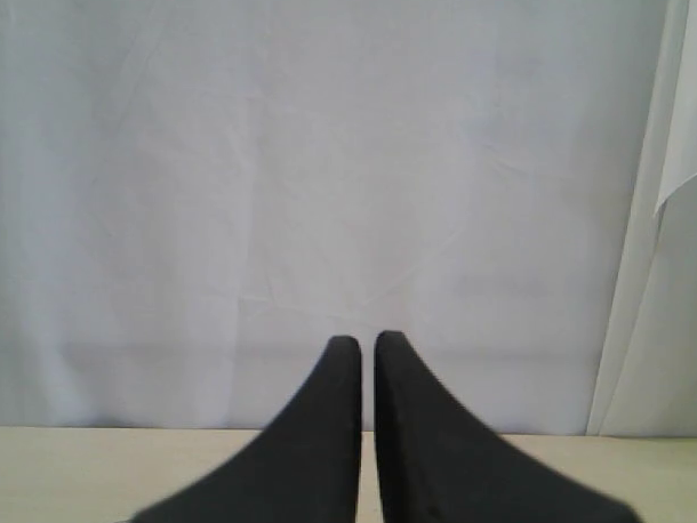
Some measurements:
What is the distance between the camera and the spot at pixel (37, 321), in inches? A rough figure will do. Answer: The depth is 29 in.
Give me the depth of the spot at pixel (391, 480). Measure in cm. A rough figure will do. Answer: Around 9 cm.
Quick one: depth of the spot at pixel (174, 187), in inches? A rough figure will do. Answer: It's 27 in away.
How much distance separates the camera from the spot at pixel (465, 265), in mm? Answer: The camera is 722 mm from the spot at pixel (465, 265).
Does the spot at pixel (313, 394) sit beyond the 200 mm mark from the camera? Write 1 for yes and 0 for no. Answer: 0
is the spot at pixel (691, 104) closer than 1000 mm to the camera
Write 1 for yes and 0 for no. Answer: 1
